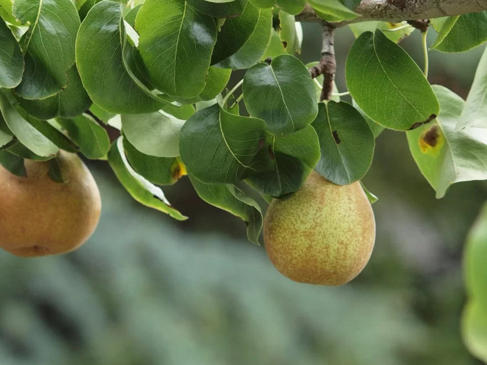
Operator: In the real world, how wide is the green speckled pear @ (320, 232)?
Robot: 2.4 inches
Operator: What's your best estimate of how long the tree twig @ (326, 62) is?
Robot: 1.7 inches
